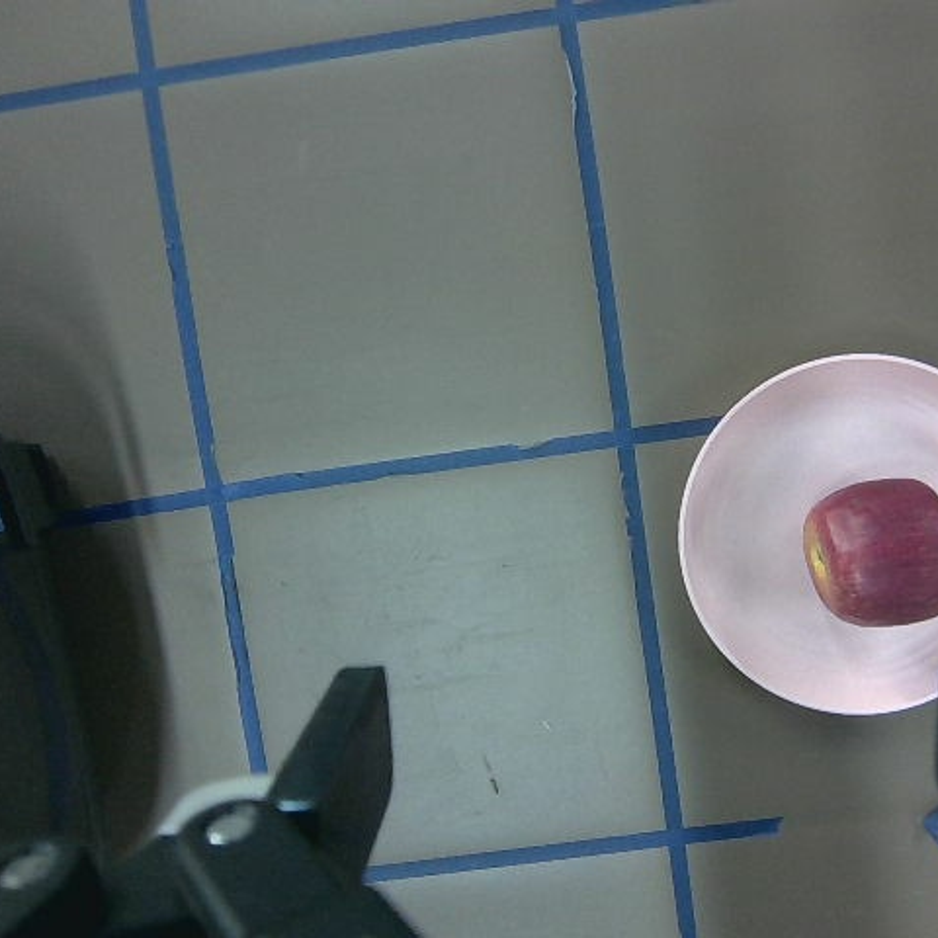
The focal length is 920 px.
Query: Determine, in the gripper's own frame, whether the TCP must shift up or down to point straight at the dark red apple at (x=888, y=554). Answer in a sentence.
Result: For pointing at the dark red apple at (x=888, y=554), the required vertical shift in gripper coordinates is down.
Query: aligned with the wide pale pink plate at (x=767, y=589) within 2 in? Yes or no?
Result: no
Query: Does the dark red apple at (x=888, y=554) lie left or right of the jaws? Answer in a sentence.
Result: In the photo, the dark red apple at (x=888, y=554) is found to the right of the gripper.
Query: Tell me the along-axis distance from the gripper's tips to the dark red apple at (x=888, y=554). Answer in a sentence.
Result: The dark red apple at (x=888, y=554) lies ahead of the gripper tips, along the gripper axis, by 28.0 cm.
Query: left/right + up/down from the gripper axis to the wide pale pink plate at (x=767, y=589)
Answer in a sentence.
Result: In gripper coordinates, pointing the fingers straight at the wide pale pink plate at (x=767, y=589) calls for a shift of 7.7 cm right and 10.4 cm down.
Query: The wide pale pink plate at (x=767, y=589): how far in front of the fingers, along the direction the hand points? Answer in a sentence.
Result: Projected onto the approach axis, the distance from the fingertips to the wide pale pink plate at (x=767, y=589) comes to 34.6 cm.
